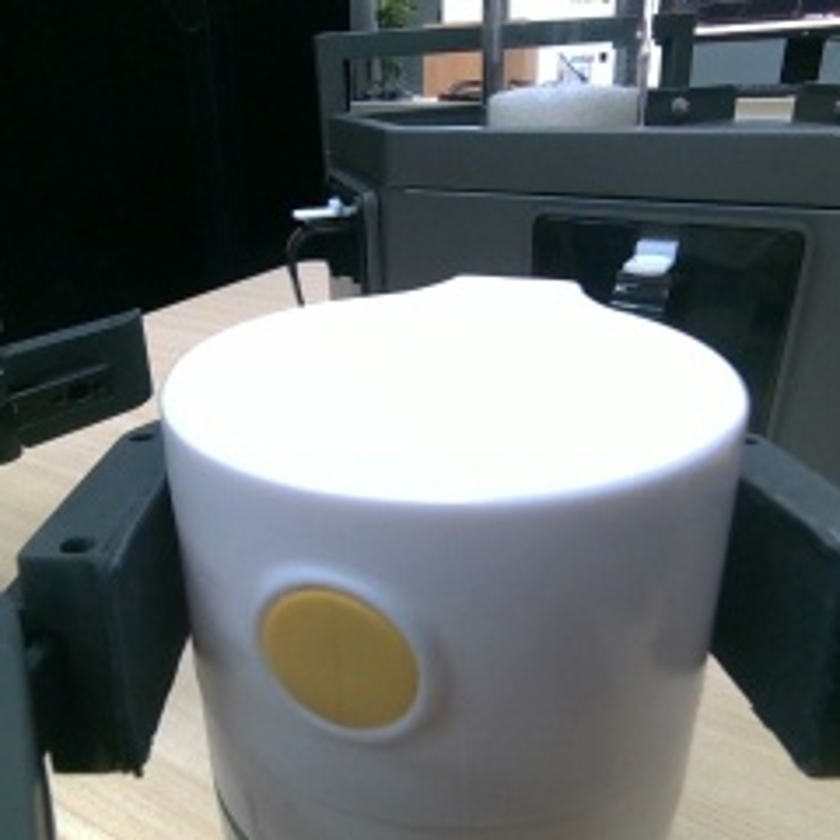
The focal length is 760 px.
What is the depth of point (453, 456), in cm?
6.3
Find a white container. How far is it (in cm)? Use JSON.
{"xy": [449, 435], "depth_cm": 6.6}
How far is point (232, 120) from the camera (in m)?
1.505
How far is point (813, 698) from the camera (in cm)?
7.4
